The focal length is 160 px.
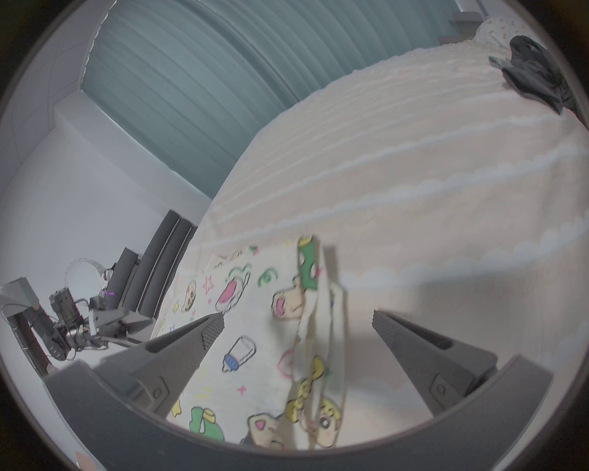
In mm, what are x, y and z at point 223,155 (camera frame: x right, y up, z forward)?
(-775, 890, 1537)

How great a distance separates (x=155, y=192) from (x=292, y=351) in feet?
7.079

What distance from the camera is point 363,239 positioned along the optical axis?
0.129 m

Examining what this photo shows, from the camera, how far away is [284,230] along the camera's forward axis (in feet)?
0.663

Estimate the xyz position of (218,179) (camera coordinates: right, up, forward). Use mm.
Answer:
(-963, 714, 1834)

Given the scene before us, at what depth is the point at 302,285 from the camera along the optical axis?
11.1cm

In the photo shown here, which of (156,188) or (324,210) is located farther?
(156,188)

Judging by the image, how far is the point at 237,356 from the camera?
4.24 inches

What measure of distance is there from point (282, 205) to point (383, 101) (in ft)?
0.993

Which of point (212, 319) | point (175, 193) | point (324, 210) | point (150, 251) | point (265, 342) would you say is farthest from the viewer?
point (175, 193)

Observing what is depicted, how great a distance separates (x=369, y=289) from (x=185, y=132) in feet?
6.522

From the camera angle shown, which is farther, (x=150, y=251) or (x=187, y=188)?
(x=187, y=188)

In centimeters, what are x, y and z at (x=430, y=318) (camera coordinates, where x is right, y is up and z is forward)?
(8.2, -4.9, 7.0)

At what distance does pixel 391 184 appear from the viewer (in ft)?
0.453

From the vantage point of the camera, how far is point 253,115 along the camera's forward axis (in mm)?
1159

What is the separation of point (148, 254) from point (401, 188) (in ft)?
6.592

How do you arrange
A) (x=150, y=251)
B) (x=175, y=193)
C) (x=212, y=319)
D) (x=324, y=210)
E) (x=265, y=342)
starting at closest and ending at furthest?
(x=212, y=319)
(x=265, y=342)
(x=324, y=210)
(x=150, y=251)
(x=175, y=193)

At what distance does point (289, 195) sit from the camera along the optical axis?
0.800ft

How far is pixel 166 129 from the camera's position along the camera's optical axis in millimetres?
1189

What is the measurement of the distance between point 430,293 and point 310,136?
0.379 m

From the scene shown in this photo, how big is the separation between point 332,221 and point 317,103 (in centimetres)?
64.1

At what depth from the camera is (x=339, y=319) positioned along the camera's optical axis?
101 mm

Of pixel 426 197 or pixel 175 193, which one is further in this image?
pixel 175 193
